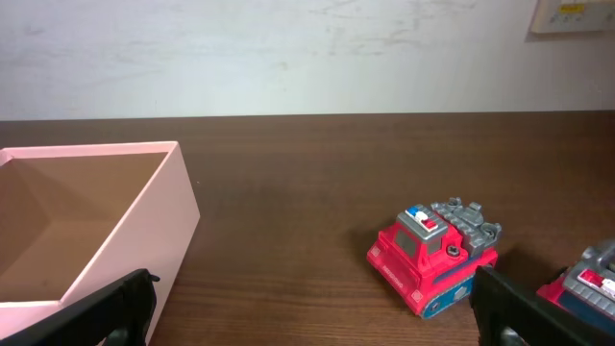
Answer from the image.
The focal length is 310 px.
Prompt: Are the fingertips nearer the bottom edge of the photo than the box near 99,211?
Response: yes

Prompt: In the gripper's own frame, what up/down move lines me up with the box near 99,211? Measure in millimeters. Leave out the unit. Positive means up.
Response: -124

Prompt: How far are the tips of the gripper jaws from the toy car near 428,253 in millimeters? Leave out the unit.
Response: 171

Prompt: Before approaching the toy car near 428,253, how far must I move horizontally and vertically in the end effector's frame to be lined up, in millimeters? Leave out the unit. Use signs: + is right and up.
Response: [93, -83]

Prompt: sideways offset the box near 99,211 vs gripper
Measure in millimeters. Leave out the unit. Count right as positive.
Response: -245

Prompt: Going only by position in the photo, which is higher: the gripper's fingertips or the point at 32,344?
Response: the gripper's fingertips

